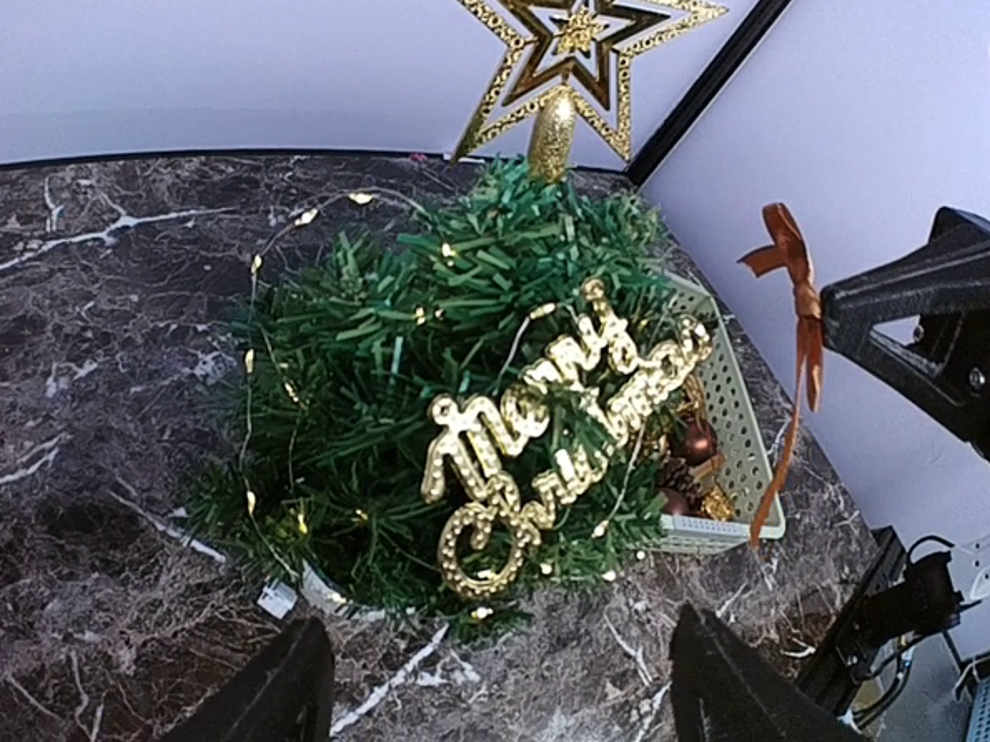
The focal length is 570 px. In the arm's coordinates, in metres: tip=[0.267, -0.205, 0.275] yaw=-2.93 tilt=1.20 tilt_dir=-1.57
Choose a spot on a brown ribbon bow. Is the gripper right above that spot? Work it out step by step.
Brown ribbon bow: at (787, 255)
Going straight down, the gripper lands at: (286, 710)
Gap right in the image ≈ 0.079 m
Gap up in the image ≈ 0.106 m
Image right, in the arm's axes = (cos(yaw), sin(yaw)) = (cos(-2.93), sin(-2.93)) = (-0.978, -0.210)
Image up, in the arm's axes = (-sin(yaw), cos(yaw)) = (0.210, -0.978)
Move = gap right × image right + gap up × image up = 0.079 × (-0.978, -0.210) + 0.106 × (0.210, -0.978) = (-0.055, -0.120) m
Goal = tip + move = (0.267, -0.205) + (-0.055, -0.120) = (0.212, -0.325) m
Distance to move = √((-0.055)² + (-0.120)²) = 0.132 m
Lined up (within 0.02 m)? 0.132 ≥ 0.02, so no
